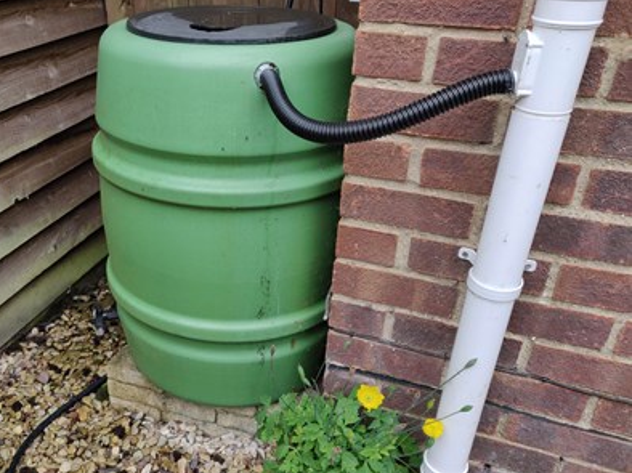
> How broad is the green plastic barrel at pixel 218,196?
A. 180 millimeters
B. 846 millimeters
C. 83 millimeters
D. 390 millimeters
D
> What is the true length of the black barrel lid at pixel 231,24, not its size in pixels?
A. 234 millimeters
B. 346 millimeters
B
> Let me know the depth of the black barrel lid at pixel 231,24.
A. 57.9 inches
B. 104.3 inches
A
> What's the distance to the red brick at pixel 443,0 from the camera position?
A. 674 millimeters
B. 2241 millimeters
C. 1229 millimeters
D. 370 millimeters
C
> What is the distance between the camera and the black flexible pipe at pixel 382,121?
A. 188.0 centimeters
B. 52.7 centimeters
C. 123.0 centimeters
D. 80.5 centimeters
C
